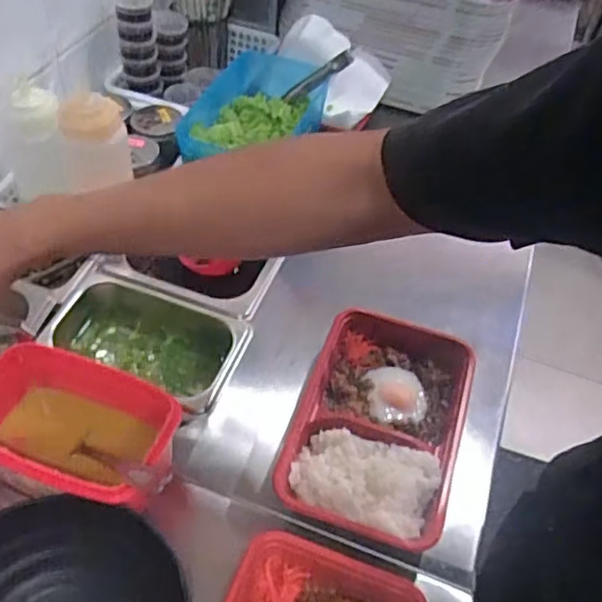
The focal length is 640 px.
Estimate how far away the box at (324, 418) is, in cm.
58.8
